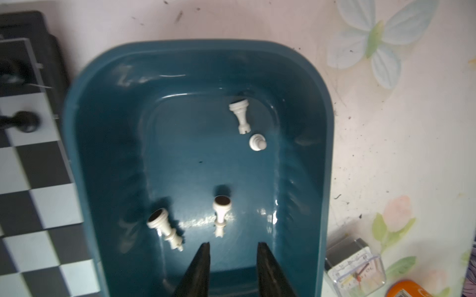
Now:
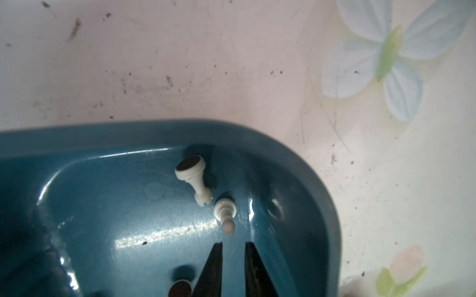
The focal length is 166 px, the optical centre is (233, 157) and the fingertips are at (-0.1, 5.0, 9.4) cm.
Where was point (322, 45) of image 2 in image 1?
[327, 31]
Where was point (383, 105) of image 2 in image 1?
[371, 76]
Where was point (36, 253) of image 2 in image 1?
[135, 154]
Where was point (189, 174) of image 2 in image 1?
[237, 105]
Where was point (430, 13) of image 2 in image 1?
[403, 12]
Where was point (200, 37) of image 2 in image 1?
[250, 24]
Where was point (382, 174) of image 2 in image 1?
[373, 130]
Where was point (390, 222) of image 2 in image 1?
[381, 171]
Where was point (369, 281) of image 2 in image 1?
[366, 224]
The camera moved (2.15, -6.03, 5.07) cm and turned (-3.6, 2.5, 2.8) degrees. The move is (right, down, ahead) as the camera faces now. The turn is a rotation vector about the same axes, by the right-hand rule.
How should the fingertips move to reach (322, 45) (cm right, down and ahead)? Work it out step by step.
Match in image 1: (327, 31)
Lens distortion: small, but non-square pixels can throw off triangulation
Depth ≈ 10.5 cm
Right of the camera ≈ 5.6 cm
Down from the camera ≈ -6.6 cm
Offset = (right, down, depth) − fingertips = (5.6, -6.6, 10.5) − (-0.1, 5.0, 9.4) = (5.7, -11.6, 1.1) cm
Between the fingers? no
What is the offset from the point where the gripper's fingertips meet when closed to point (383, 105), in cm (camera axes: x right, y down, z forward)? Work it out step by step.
Match in image 1: (371, 76)
Lens distortion: small, but non-square pixels can throw off triangulation
Depth ≈ 12.1 cm
Right of the camera ≈ 11.0 cm
Down from the camera ≈ -3.5 cm
Offset = (right, down, depth) − fingertips = (11.0, -3.5, 12.1) − (-0.1, 5.0, 9.4) = (11.1, -8.5, 2.7) cm
Between the fingers? no
